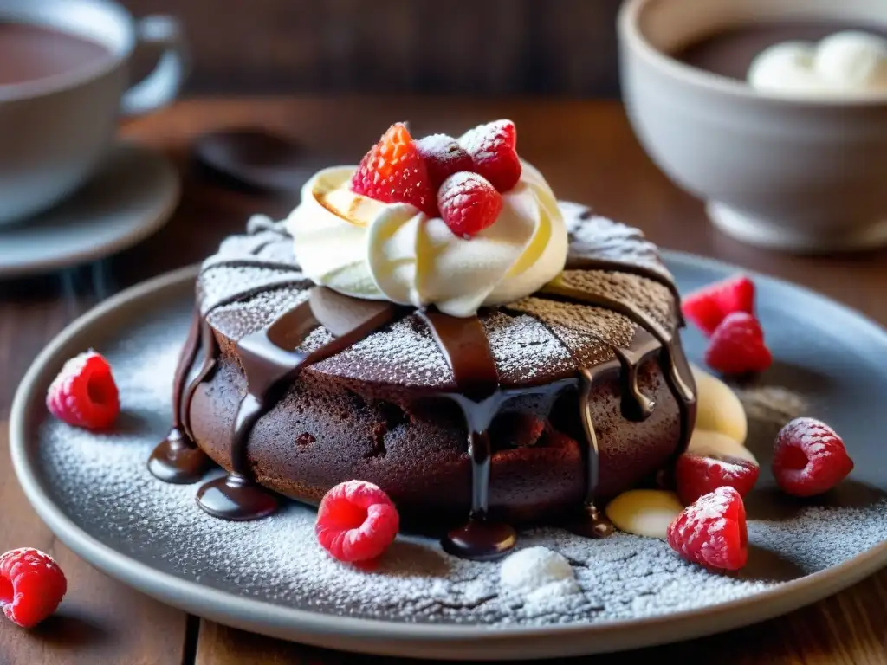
**Question:** I wonder if the surface at (x=72, y=18) is further away from the camera than the surface at (x=190, y=458).
**Answer:** Yes.

**Question:** Roughly how far is the surface at (x=190, y=458) from the chocolate lava cake near (x=434, y=389) in the actual scene, in inches? Just the number.
**Answer:** 3

**Question:** Estimate how far from the lens the chocolate lava cake is. Report lengths in inches. Just the number.
**Answer:** 16

